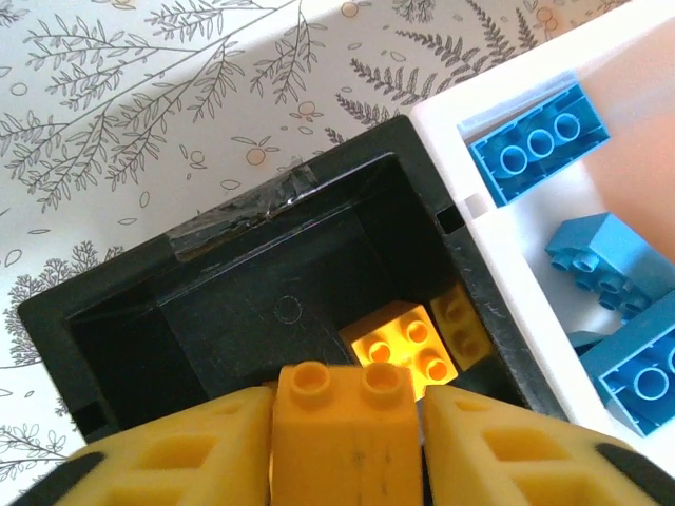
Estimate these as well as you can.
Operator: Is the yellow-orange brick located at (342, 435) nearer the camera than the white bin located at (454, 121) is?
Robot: Yep.
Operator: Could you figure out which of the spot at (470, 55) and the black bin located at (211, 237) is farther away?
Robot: The spot at (470, 55).
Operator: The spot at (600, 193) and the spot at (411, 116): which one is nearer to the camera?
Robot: The spot at (411, 116).
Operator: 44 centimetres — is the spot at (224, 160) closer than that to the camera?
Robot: Yep.
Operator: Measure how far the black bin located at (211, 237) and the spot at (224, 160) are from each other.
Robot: Approx. 9.1 centimetres.
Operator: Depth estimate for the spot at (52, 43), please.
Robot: Approx. 18.4 centimetres.
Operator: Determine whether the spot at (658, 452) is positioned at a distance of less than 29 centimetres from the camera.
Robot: Yep.
